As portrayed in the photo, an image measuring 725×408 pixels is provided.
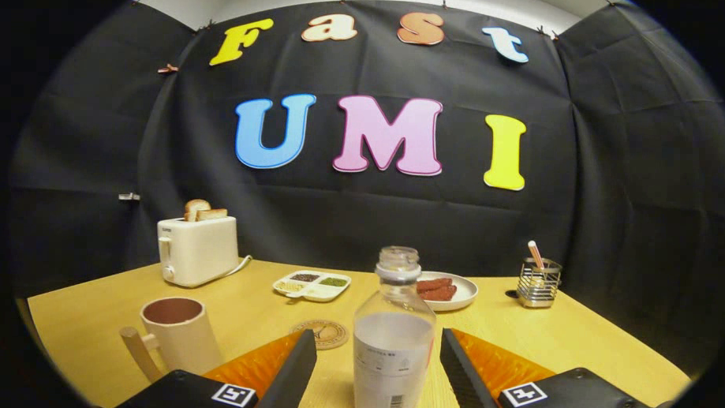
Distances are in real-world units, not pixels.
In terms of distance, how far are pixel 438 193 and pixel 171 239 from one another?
74.4 cm

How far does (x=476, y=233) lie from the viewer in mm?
756

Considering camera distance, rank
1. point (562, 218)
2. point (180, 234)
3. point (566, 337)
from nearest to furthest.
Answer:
point (566, 337) < point (180, 234) < point (562, 218)

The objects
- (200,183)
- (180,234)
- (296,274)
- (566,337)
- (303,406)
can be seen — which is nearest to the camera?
(303,406)

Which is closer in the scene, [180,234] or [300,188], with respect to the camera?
[180,234]

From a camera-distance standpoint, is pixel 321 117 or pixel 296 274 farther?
pixel 321 117

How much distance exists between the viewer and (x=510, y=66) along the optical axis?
75.8cm

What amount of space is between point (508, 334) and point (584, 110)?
0.98 meters

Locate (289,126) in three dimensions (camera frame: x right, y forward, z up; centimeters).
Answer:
(-25.3, 83.9, 31.0)

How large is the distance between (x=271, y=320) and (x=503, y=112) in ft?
3.12

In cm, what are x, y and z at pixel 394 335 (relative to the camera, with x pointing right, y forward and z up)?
(1.9, 14.2, -9.4)

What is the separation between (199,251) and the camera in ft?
1.65

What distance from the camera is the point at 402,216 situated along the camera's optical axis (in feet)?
2.57

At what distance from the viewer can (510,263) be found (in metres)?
0.74

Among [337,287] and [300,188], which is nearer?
[337,287]

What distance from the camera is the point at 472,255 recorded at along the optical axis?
0.76 m

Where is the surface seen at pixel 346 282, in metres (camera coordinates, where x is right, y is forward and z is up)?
(-0.035, 0.520, -0.189)

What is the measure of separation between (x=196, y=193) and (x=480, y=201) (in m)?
1.05

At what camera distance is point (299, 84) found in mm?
843

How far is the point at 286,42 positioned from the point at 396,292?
117.9cm

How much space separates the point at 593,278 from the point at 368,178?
0.86 m

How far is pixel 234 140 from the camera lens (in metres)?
0.87

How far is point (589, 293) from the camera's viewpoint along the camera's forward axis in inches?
22.09
